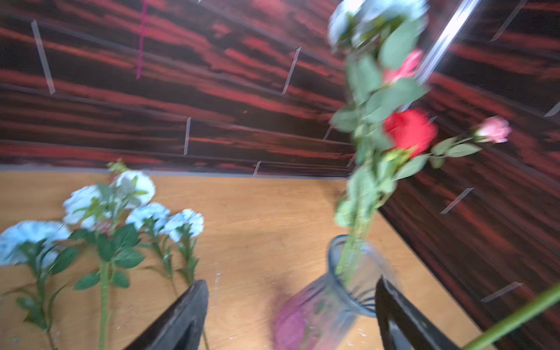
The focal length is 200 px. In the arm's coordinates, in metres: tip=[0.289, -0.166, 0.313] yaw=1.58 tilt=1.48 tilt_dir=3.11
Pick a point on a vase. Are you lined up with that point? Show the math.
Vase: pixel (318, 315)
Spot straight below the gripper: below the image
Offset right in the image ≈ 0.110 m
Offset up in the image ≈ 0.074 m
Image right, in the arm's axes = (cos(yaw), sin(yaw)) = (cos(1.58), sin(1.58)) = (-0.009, 1.000)
Image up, in the arm's axes = (-sin(yaw), cos(yaw)) = (-1.000, -0.009)
Move = offset right × image right + offset up × image up = 0.110 × (-0.009, 1.000) + 0.074 × (-1.000, -0.009) = (-0.075, 0.109) m
Goal = tip + move = (0.289, -0.166) + (-0.075, 0.109) = (0.214, -0.057) m
Distance to move = √((-0.075)² + 0.109²) = 0.132 m
Lined up (within 0.02 m)? 0.132 ≥ 0.02, so no
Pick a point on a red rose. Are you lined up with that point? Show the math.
Red rose: pixel (411, 130)
Spot straight below the gripper: below the image
Offset right in the image ≈ 0.154 m
Offset up in the image ≈ 0.199 m
Image right, in the arm's axes = (cos(yaw), sin(yaw)) = (cos(1.58), sin(1.58)) = (-0.009, 1.000)
Image up, in the arm's axes = (-sin(yaw), cos(yaw)) = (-1.000, -0.009)
Move = offset right × image right + offset up × image up = 0.154 × (-0.009, 1.000) + 0.199 × (-1.000, -0.009) = (-0.200, 0.152) m
Goal = tip + move = (0.289, -0.166) + (-0.200, 0.152) = (0.089, -0.014) m
Distance to move = √((-0.200)² + 0.152²) = 0.251 m
Lined up (within 0.02 m)? 0.251 ≥ 0.02, so no
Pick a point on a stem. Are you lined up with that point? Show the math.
Stem: pixel (103, 265)
Spot straight below the gripper: below the image
Offset right in the image ≈ -0.198 m
Offset up in the image ≈ 0.134 m
Image right, in the arm's axes = (cos(yaw), sin(yaw)) = (cos(1.58), sin(1.58)) = (-0.009, 1.000)
Image up, in the arm's axes = (-sin(yaw), cos(yaw)) = (-1.000, -0.009)
Move = offset right × image right + offset up × image up = -0.198 × (-0.009, 1.000) + 0.134 × (-1.000, -0.009) = (-0.132, -0.199) m
Goal = tip + move = (0.289, -0.166) + (-0.132, -0.199) = (0.157, -0.365) m
Distance to move = √((-0.132)² + (-0.199)²) = 0.239 m
Lined up (within 0.02 m)? 0.239 ≥ 0.02, so no
